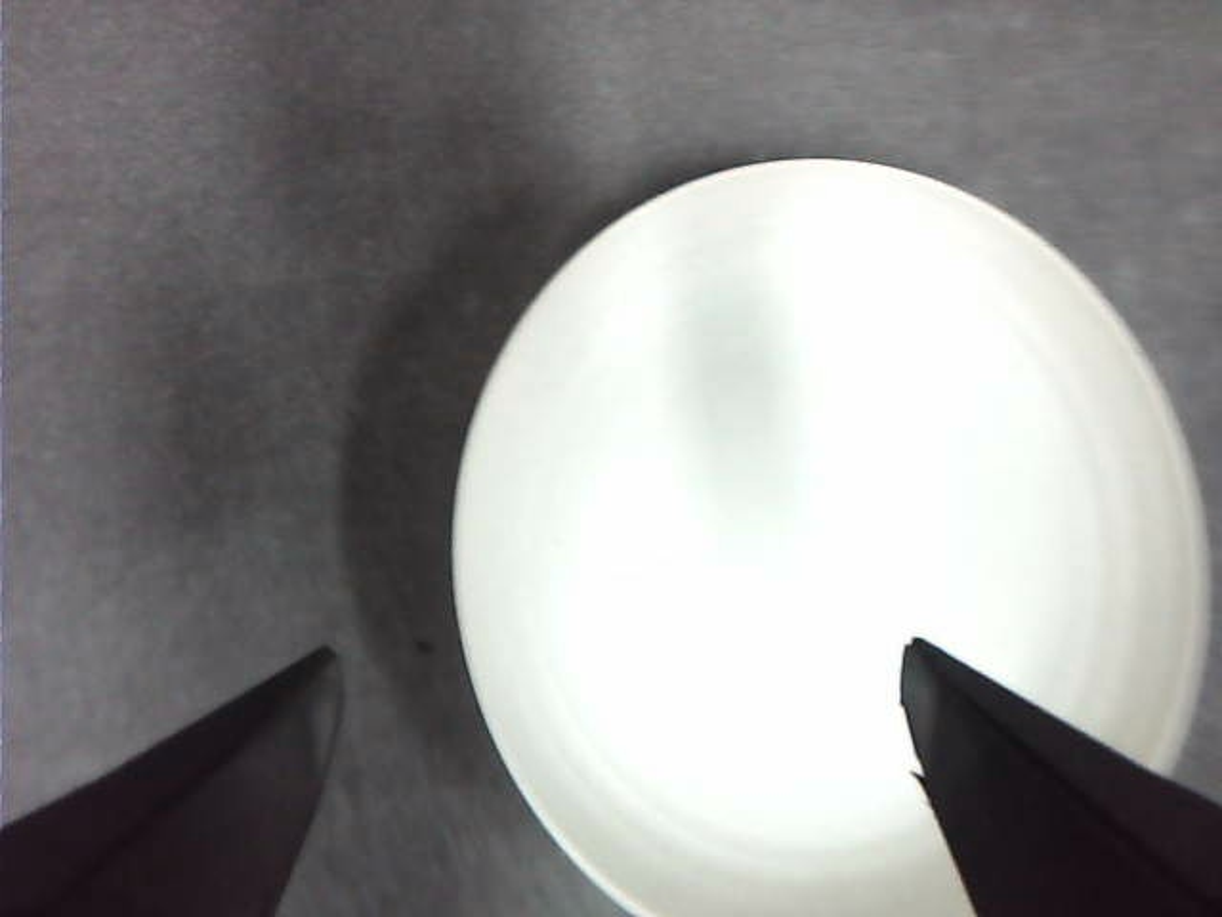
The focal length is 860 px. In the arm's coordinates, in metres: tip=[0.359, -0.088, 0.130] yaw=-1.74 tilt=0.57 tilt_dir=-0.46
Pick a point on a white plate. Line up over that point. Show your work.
White plate: pixel (821, 537)
Where the gripper would land: (558, 646)
Offset right in the picture: about 0.075 m
Offset up in the picture: about 0.029 m
Picture right, in the arm's axes = (cos(yaw), sin(yaw)) = (cos(-1.74), sin(-1.74)) = (-0.168, -0.986)
Picture up, in the arm's axes = (-sin(yaw), cos(yaw)) = (0.986, -0.168)
Move = offset right * picture right + offset up * picture up = 0.075 * (-0.168, -0.986) + 0.029 * (0.986, -0.168) = (0.016, -0.079) m
Goal = tip + move = (0.359, -0.088) + (0.016, -0.079) = (0.375, -0.167) m
Length of the move = sqrt(0.016^2 + (-0.079)^2) = 0.081 m
Lined up before moving (within 0.02 m)? 0.081 >= 0.02, so no
